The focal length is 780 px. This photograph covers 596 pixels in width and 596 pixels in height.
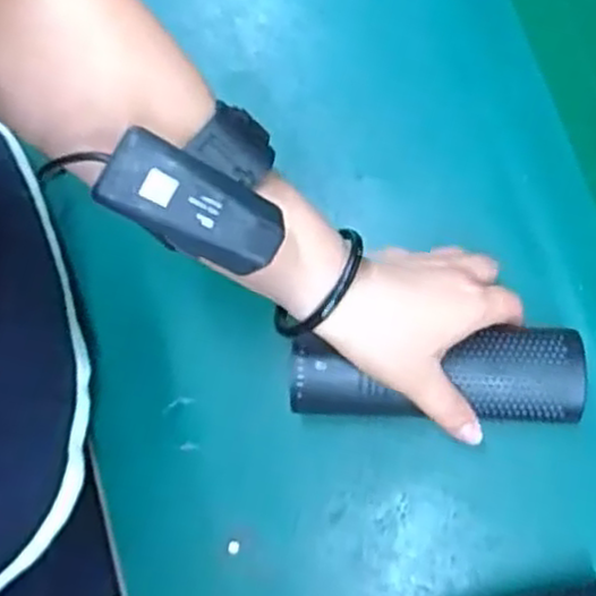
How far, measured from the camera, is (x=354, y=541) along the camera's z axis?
0.475m

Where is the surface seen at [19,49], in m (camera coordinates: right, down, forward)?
(-0.107, -0.097, 0.307)

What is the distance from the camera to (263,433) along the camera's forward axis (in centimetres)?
49.3

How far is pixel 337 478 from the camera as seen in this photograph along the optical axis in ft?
1.588

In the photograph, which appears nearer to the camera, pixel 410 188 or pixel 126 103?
pixel 126 103

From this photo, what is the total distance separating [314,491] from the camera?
48.3 centimetres

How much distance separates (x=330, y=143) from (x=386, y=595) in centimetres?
28.6

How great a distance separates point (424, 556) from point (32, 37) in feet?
1.147

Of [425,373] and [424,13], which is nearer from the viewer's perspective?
[425,373]

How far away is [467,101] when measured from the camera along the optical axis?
519 millimetres

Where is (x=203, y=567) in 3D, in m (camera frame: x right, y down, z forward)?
(-0.053, 0.156, 0.485)

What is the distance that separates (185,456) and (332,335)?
0.159 m

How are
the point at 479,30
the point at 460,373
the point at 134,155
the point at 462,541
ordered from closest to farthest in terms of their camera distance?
the point at 134,155, the point at 460,373, the point at 462,541, the point at 479,30

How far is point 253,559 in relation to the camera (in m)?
0.481

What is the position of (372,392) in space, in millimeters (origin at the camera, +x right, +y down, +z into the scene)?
(42, 52, 439)

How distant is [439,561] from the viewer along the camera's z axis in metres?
0.470

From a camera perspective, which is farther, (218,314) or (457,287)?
(218,314)

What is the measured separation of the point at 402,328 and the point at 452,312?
0.103ft

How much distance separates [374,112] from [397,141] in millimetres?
25

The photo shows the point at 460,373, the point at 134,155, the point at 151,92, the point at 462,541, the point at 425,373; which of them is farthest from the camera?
the point at 462,541

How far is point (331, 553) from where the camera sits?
18.67 inches

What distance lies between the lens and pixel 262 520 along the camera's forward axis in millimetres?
484

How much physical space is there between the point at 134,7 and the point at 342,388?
8.90 inches
